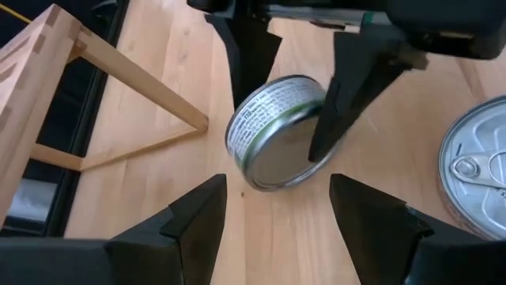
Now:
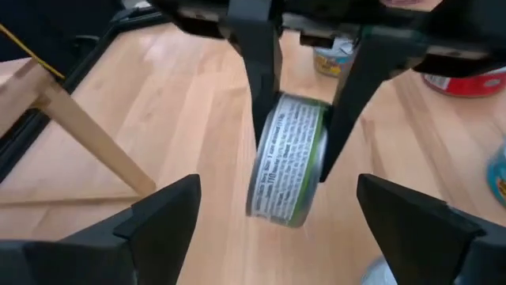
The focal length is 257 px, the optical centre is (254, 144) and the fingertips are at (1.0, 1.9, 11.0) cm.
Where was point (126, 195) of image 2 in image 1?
[186, 132]
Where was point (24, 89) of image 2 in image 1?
[60, 36]
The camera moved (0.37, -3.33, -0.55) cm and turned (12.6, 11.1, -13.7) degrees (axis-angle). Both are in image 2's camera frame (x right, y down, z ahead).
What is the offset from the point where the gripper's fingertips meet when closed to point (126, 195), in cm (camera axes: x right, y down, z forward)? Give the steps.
Same point in image 1: (186, 132)
Lens distortion: small
Without the rotation = (186, 132) rotated by (-12.6, -11.1, 13.7) degrees = (127, 166)
Parallax in y = 166 - 195 = -29 px
Pixels from centre = 166 - 144 = 22 px
Depth = (focal length × move down - pixels from centre × move ahead) / parallax = (257 × (-3.33) - 22 × (-0.55)) / (-29) = (-855.81 - (-12.1)) / (-29) = -843.71 / (-29) = 29.1 cm
Right of the camera ≈ -14.7 cm
Down from the camera ≈ 5.8 cm
From the fingertips = (right, down, depth) - fingertips = (-14.7, 5.8, 29.1) - (1.0, 1.9, 11.0) = (-15.7, 3.9, 18.1) cm
Between the fingers? no
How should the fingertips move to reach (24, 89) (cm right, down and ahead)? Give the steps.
Same point in image 1: (60, 36)
Lens distortion: small
Without the rotation = (60, 36) rotated by (-12.6, -11.1, 13.7) degrees = (21, 34)
Parallax in y = 34 - 89 = -55 px
Pixels from centre = 34 - 144 = -110 px
Depth = (focal length × move down - pixels from centre × move ahead) / parallax = (257 × (-3.33) - (-110) × (-0.55)) / (-55) = (-855.81 - 60.5) / (-55) = -916.31 / (-55) = 16.7 cm
Right of the camera ≈ -15.2 cm
Down from the camera ≈ -3.7 cm
From the fingertips = (right, down, depth) - fingertips = (-15.2, -3.7, 16.7) - (1.0, 1.9, 11.0) = (-16.2, -5.6, 5.7) cm
Between the fingers? no
